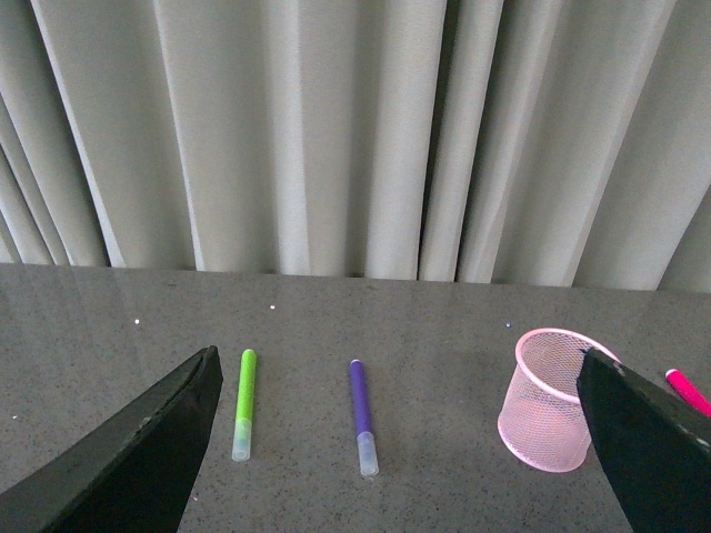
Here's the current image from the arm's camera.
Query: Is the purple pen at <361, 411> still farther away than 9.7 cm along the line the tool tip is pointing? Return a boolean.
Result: True
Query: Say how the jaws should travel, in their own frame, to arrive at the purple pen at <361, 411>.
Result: Left 0.3 cm, then down 26.4 cm, then forward 23.0 cm
